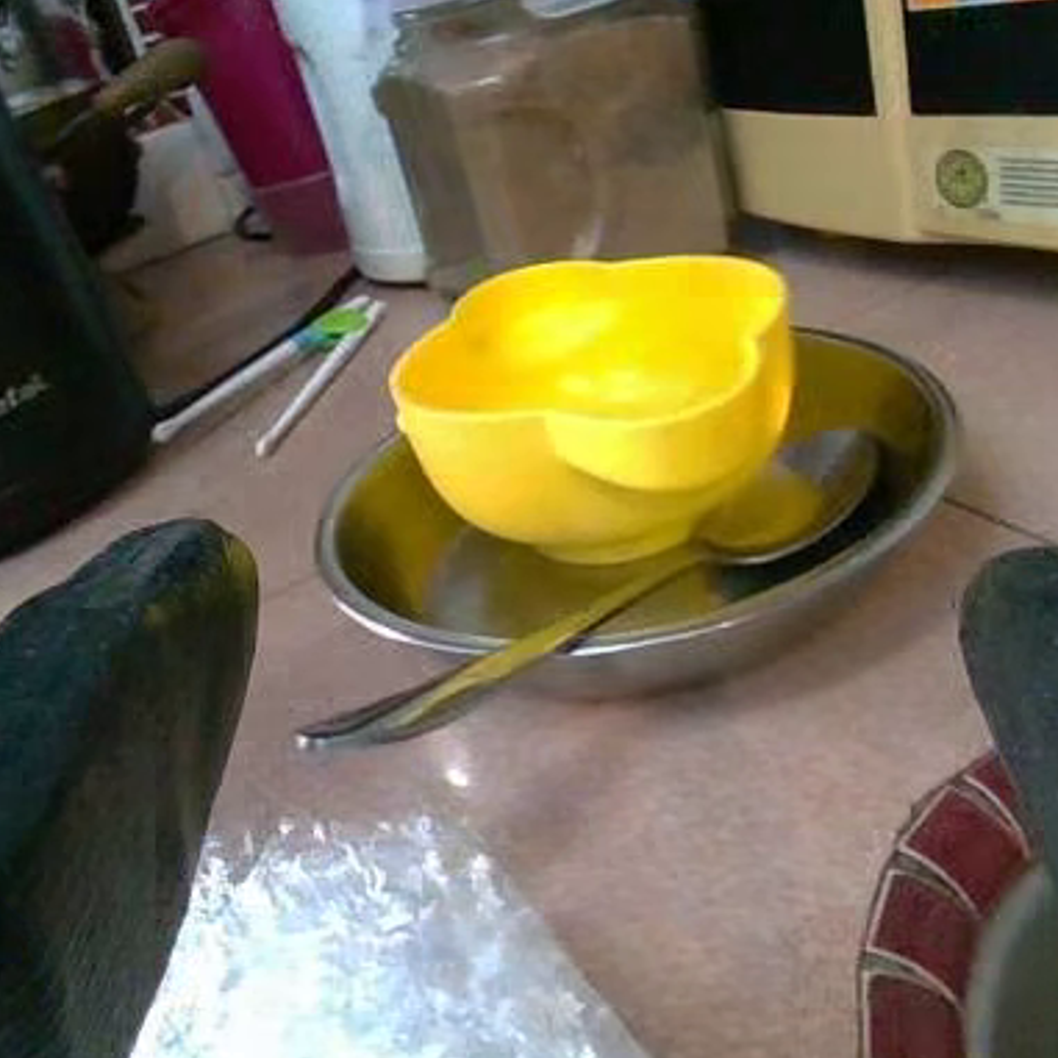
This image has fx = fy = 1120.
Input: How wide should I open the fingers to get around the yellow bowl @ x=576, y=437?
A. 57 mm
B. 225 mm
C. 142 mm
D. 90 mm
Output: D. 90 mm
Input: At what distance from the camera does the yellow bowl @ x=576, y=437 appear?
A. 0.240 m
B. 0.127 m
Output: A. 0.240 m
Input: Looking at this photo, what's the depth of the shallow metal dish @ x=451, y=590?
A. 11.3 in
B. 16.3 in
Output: A. 11.3 in
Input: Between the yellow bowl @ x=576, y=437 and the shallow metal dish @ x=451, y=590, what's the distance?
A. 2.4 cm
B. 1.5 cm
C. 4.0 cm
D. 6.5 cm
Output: D. 6.5 cm
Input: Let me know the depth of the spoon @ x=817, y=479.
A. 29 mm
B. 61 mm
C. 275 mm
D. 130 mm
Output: C. 275 mm
